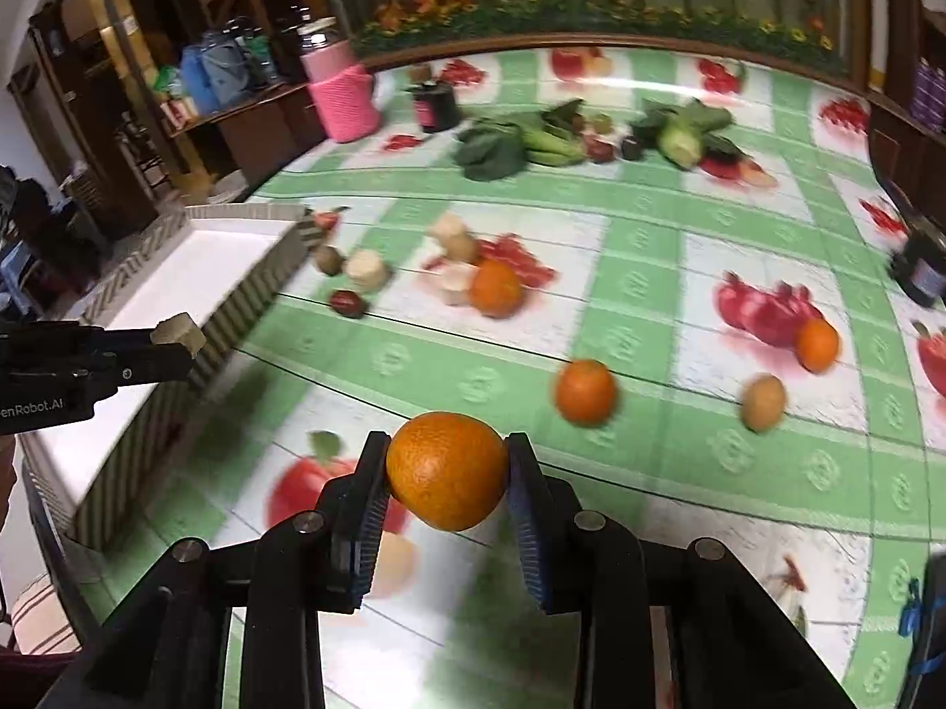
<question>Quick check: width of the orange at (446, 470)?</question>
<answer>0.033 metres</answer>
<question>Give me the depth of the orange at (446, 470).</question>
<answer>0.097 metres</answer>
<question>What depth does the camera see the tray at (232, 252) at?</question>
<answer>0.372 metres</answer>
